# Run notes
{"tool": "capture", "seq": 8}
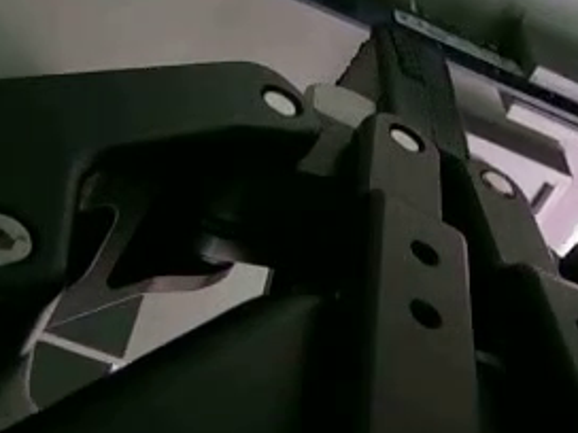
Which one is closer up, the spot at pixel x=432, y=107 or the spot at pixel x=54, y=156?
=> the spot at pixel x=54, y=156
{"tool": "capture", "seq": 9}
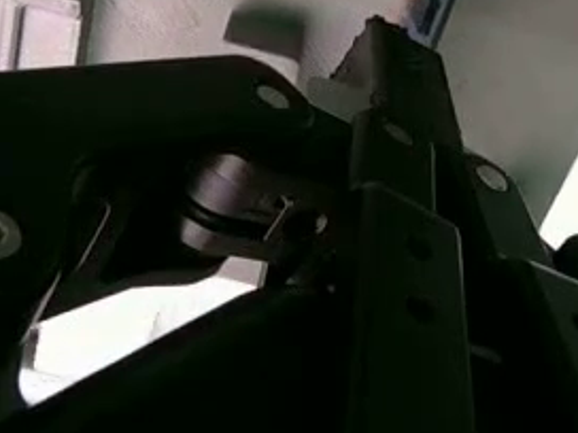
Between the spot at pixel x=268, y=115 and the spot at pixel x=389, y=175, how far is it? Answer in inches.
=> 0.7 in
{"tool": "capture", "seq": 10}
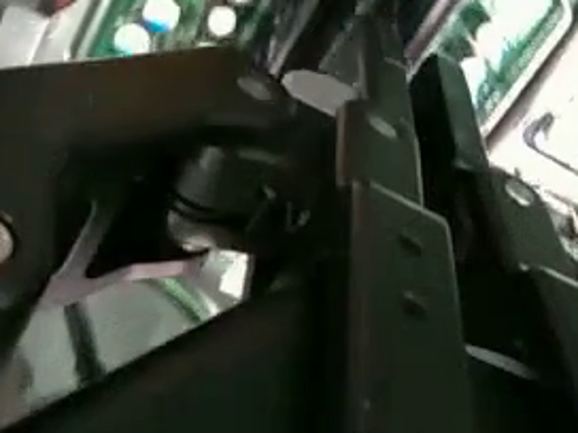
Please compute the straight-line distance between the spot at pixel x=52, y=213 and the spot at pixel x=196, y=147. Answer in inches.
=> 1.1 in
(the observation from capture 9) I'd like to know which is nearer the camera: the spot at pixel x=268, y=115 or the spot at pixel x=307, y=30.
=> the spot at pixel x=268, y=115
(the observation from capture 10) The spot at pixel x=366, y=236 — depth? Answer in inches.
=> 3.7 in
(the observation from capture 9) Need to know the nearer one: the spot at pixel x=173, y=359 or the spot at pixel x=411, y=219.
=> the spot at pixel x=173, y=359
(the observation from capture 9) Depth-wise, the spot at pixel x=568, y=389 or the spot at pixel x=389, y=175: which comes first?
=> the spot at pixel x=568, y=389
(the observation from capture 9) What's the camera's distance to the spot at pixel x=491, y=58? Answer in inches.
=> 7.4 in
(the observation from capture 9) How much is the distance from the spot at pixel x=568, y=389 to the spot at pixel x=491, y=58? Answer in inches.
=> 4.6 in
